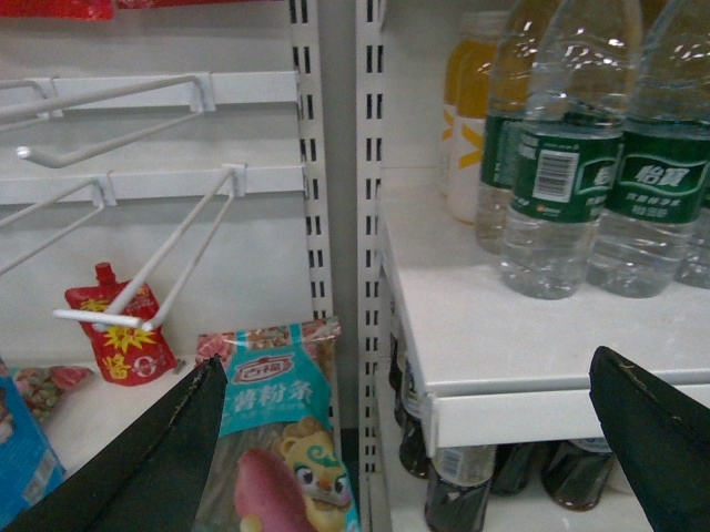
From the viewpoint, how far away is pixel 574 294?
1.095 feet

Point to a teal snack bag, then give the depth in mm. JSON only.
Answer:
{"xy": [283, 433], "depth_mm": 461}

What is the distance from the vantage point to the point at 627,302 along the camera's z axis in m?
0.324

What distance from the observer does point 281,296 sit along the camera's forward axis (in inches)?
24.64

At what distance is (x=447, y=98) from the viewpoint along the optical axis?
0.457m

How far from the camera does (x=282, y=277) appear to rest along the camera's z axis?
2.007 feet

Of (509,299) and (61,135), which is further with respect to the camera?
(61,135)

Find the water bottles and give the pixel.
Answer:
[560, 178]

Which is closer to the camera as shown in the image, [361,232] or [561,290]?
[561,290]

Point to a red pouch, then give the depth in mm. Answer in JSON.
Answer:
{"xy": [117, 338], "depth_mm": 561}

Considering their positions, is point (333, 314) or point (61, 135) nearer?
point (61, 135)

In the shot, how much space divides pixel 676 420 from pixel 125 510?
3.52 inches

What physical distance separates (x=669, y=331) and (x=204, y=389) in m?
0.310

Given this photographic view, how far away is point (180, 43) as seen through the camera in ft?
1.458

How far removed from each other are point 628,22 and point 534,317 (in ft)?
0.615

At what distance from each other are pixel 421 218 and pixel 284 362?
0.254 meters

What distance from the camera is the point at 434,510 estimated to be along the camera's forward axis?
1.502 feet

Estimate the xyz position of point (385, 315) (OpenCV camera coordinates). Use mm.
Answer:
(29, 52, 655)

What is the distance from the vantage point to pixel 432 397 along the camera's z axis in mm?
249

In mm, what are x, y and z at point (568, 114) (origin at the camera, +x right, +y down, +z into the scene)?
(122, -100, 264)
